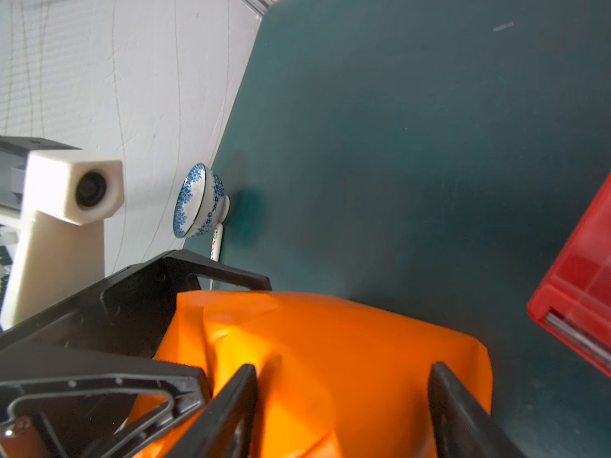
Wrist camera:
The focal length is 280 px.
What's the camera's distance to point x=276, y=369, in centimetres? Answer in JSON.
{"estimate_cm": 9.5}
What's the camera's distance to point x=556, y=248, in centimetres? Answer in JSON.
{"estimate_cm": 13.9}
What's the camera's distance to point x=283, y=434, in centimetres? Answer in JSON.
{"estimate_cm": 8.2}
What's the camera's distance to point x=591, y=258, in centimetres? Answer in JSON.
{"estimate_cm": 9.2}
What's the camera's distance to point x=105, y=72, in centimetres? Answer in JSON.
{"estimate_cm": 51.4}
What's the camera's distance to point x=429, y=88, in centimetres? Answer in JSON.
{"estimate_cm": 23.1}
